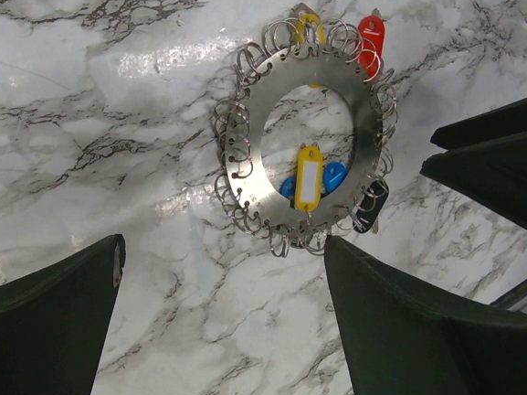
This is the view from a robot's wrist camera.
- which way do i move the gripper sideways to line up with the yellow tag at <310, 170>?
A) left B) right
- B)
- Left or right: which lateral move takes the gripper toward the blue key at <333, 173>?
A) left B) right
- B)
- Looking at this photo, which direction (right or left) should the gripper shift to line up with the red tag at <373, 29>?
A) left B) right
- B)
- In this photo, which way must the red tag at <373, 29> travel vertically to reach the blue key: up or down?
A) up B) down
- B)
